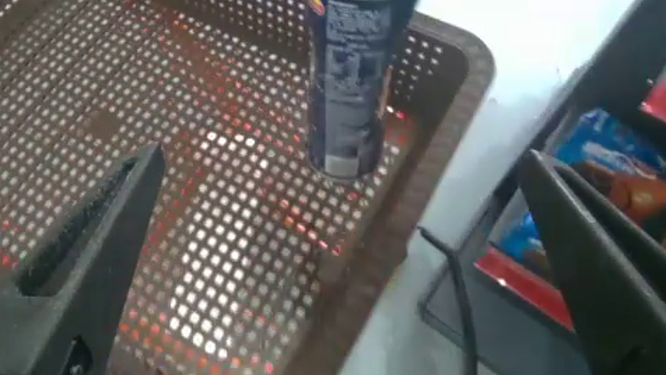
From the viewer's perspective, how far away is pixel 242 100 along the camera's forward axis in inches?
15.91

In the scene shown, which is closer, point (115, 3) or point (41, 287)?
point (41, 287)

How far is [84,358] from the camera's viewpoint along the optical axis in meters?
0.081

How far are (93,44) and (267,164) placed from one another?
0.211m

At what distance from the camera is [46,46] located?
0.421m

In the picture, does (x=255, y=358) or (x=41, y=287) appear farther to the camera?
(x=255, y=358)

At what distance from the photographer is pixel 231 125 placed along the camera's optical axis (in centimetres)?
39.3

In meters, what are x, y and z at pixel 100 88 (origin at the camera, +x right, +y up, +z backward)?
(-0.211, 0.089, -0.405)

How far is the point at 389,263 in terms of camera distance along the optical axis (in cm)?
28.4

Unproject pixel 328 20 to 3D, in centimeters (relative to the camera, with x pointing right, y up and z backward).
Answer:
(-0.3, 7.7, -21.3)

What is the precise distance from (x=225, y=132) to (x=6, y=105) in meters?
0.203

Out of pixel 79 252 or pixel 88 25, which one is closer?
pixel 79 252

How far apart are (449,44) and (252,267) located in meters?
0.218

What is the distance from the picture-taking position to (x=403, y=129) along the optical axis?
1.295 ft

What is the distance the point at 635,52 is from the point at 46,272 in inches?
16.17

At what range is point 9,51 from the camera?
0.418 m

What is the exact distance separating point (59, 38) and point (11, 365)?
45.1 centimetres

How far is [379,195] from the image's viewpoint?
0.370m

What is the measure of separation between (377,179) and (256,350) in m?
0.158

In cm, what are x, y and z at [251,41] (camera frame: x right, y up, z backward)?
(-7.7, 13.5, -42.4)

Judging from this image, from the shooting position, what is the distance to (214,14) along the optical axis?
0.422 meters
